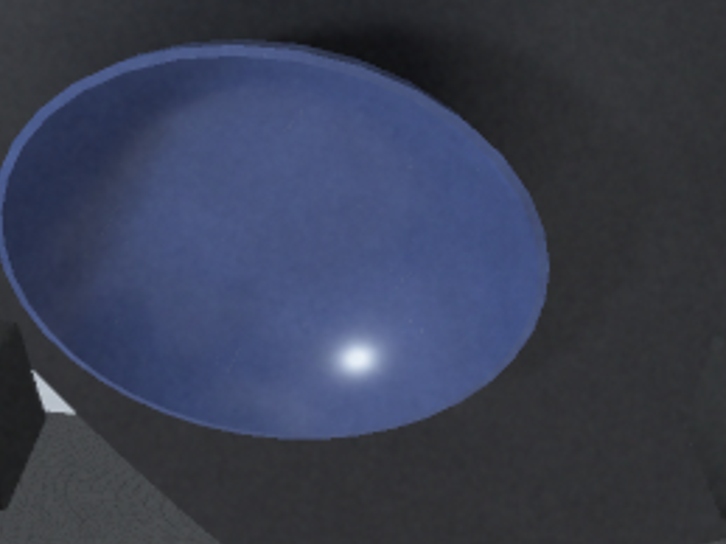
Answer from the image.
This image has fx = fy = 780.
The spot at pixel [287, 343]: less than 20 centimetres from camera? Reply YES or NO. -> NO
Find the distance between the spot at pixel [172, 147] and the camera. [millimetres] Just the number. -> 250
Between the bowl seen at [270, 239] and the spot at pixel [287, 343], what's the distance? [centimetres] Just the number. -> 4.6
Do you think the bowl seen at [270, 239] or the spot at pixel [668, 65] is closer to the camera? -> spot at pixel [668, 65]
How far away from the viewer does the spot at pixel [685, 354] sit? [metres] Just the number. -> 0.331
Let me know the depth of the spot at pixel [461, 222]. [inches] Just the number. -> 10.0
